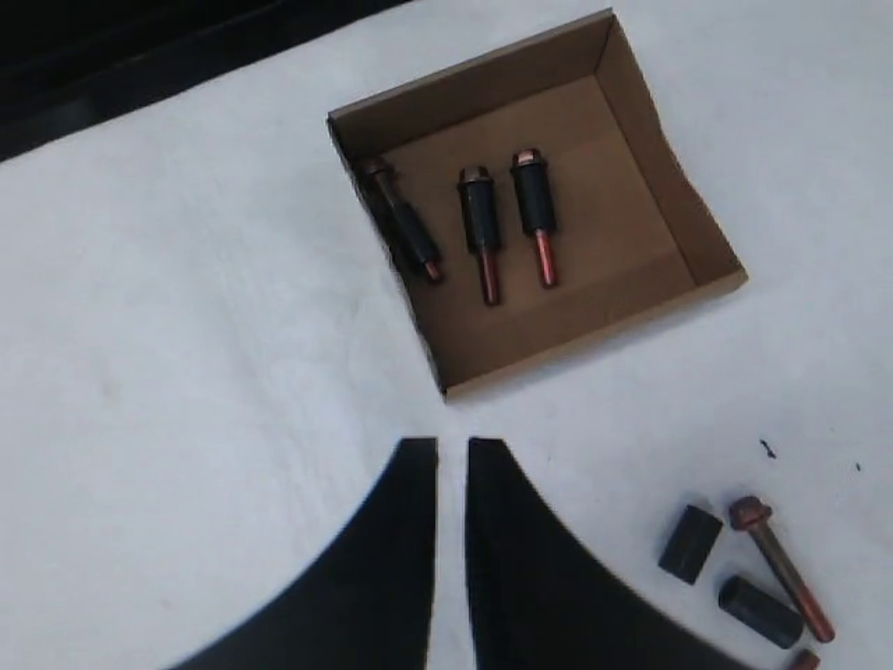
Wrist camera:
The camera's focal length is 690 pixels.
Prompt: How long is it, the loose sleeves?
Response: Probably 32 mm.

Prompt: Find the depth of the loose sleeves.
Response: About 313 mm from the camera.

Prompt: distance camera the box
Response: Looks like 317 mm.

